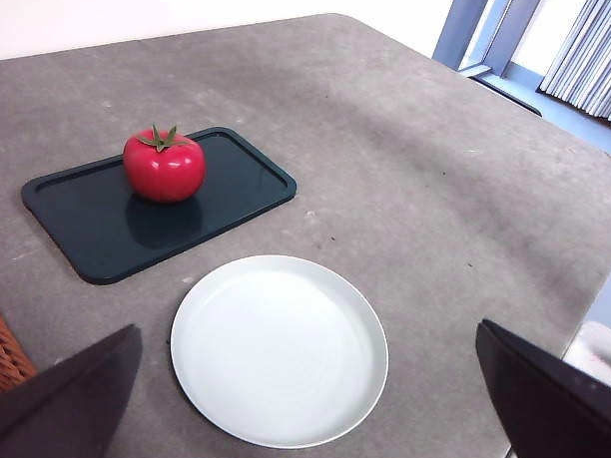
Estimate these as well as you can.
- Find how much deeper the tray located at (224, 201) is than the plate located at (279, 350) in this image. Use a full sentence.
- The extra depth of the tray located at (224, 201) over the plate located at (279, 350) is 0.130 metres.
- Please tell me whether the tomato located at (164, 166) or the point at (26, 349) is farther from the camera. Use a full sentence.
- Ranking the tomato located at (164, 166) and the point at (26, 349) by depth, the farther comes out as the tomato located at (164, 166).
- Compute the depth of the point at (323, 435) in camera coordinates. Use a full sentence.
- Seen from the camera, the point at (323, 435) lies at a depth of 0.348 metres.
